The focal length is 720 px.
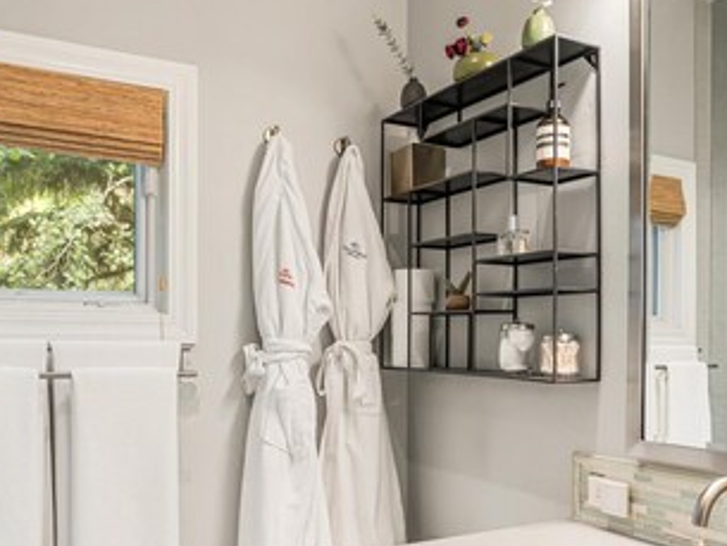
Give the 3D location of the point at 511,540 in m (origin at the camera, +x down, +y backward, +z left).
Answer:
(0.55, -1.42, -0.31)

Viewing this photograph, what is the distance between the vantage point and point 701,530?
1074mm

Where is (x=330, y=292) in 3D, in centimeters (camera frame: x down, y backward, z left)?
(6, -211, 9)

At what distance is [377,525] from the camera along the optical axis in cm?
208

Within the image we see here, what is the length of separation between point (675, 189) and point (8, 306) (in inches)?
61.8

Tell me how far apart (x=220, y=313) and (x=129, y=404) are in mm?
376

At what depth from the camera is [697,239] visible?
1389 mm

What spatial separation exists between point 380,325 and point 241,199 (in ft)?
1.78

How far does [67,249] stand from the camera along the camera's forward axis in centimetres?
193

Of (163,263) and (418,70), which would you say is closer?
(163,263)

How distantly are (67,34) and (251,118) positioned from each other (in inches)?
19.7

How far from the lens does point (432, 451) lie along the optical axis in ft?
7.09

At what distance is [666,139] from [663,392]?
51 cm

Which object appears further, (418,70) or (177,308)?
(418,70)

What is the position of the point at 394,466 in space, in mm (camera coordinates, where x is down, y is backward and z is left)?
(600, -2164, -98)

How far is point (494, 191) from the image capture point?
6.44 ft

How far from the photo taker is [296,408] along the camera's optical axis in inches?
76.2

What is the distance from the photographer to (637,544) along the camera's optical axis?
4.54 ft

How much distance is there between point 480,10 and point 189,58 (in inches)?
32.0

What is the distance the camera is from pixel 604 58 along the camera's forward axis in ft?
5.35
